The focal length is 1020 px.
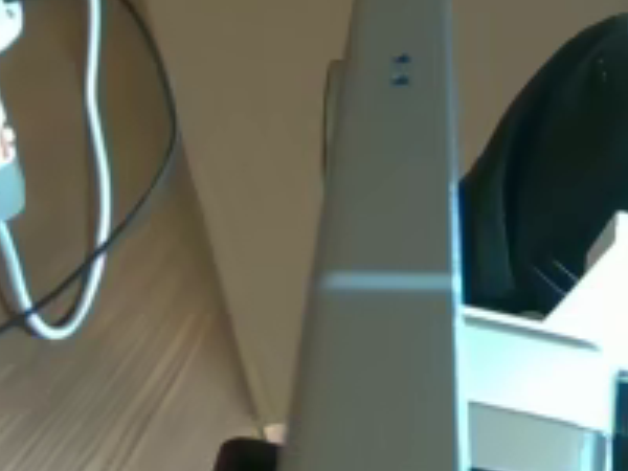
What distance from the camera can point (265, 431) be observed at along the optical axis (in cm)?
113.2

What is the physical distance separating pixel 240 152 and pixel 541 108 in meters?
0.795

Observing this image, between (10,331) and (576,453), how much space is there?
22.46 inches

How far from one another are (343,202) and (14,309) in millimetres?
617

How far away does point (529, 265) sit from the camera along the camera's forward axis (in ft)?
0.784

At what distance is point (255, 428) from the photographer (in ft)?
3.682

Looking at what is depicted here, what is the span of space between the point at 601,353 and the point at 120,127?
30.13 inches

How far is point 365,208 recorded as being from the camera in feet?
0.305

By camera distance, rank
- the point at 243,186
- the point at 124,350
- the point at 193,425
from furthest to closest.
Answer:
the point at 243,186 → the point at 193,425 → the point at 124,350

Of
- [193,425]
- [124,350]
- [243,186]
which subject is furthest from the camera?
[243,186]

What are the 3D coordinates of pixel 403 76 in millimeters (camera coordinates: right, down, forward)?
(9, -17, 105)

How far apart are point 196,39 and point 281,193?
0.568ft

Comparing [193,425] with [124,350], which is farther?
[193,425]

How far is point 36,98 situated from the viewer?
74.8 cm

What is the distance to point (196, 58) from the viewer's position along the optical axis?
99.9 cm

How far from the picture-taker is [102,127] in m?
0.848

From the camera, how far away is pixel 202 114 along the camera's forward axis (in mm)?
1018

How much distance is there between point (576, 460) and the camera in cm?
14.9

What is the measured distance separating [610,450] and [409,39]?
0.252 ft

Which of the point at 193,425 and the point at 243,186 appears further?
the point at 243,186

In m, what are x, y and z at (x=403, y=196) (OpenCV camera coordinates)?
(0.008, -0.004, 0.095)

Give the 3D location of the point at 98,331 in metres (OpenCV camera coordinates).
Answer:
(-0.160, 0.071, 0.788)
